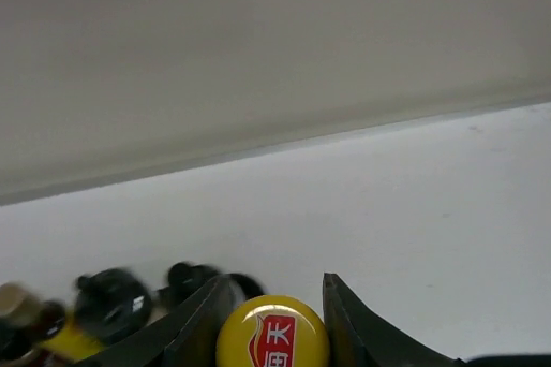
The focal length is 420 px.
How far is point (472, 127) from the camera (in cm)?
54.1
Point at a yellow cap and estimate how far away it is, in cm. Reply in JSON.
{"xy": [272, 343], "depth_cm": 10.6}
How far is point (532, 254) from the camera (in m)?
0.44
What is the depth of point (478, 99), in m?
0.54
